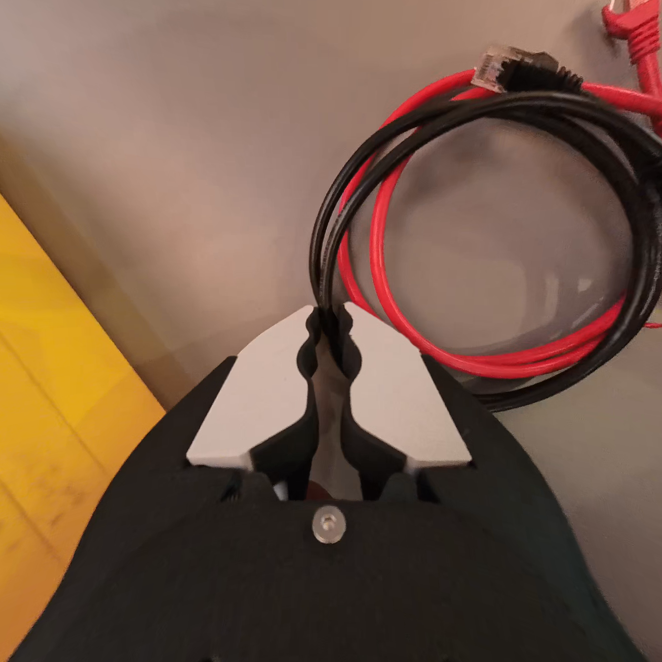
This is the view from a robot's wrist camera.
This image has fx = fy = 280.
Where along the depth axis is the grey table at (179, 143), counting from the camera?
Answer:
I'd estimate 14.5cm.
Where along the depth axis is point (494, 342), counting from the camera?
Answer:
I'd estimate 14.0cm.
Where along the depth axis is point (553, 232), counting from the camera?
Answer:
I'd estimate 13.4cm.
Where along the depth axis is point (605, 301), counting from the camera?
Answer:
I'd estimate 13.5cm.
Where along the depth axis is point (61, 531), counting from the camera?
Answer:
I'd estimate 8.2cm.
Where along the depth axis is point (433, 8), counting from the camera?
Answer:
I'd estimate 13.1cm.
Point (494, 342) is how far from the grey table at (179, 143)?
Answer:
It comes to 19.2cm.
